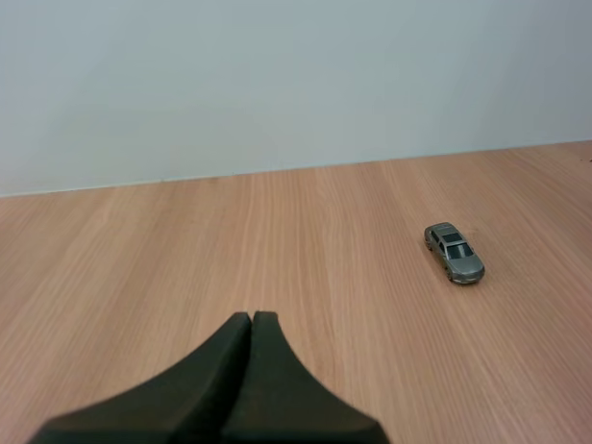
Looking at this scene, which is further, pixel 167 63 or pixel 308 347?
pixel 167 63

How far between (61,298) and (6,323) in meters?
0.043

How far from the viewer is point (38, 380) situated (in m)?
0.256

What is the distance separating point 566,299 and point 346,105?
0.297 metres

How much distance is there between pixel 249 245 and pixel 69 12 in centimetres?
30.1

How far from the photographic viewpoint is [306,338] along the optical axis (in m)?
0.264

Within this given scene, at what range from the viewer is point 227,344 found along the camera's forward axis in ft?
0.290

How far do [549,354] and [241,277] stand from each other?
0.231m

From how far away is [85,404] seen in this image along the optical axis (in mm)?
237

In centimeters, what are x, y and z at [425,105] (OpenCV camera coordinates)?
(15.5, -14.1, 44.8)

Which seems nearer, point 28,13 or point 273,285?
point 273,285

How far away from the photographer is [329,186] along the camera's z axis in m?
0.441

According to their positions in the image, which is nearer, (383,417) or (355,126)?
(383,417)

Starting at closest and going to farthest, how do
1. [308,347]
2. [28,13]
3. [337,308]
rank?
[308,347]
[337,308]
[28,13]

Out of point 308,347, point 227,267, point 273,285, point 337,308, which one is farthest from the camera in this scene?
point 227,267

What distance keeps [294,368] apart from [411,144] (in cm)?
44.3

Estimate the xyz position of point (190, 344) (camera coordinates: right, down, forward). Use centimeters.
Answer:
(-7.7, 8.9, 27.0)

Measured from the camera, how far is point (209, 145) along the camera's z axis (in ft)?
1.535

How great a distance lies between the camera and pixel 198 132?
0.457 m

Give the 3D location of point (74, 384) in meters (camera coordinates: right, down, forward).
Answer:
(-0.151, 0.111, 0.250)

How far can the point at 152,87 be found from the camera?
16.72 inches

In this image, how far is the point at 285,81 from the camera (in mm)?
427

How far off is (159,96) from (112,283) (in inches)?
8.78
